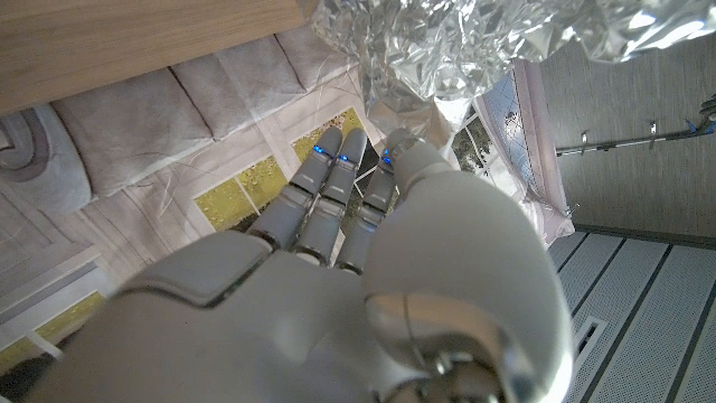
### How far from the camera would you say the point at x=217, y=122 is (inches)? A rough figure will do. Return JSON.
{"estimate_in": 17}

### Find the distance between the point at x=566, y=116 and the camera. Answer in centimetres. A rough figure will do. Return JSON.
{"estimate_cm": 162}

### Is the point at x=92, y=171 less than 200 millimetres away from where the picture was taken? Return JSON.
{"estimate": false}

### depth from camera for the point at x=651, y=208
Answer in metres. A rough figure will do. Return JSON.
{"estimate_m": 1.50}

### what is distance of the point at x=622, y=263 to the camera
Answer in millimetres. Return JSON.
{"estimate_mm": 1514}

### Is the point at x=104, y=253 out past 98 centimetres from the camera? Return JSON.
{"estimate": false}

